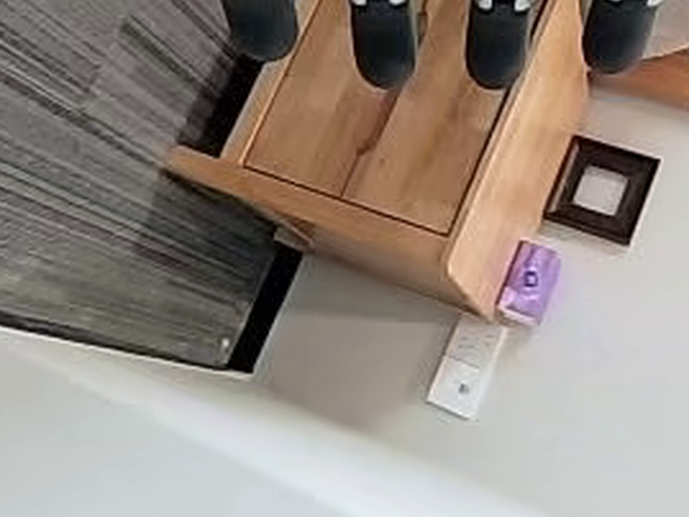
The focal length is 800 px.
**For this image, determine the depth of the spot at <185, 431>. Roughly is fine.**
617 millimeters

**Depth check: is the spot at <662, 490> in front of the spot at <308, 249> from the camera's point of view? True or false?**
true

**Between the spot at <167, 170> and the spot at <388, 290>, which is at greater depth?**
the spot at <388, 290>

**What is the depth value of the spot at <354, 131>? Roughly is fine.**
849 millimeters

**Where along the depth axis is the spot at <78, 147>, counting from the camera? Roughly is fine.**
838 millimeters

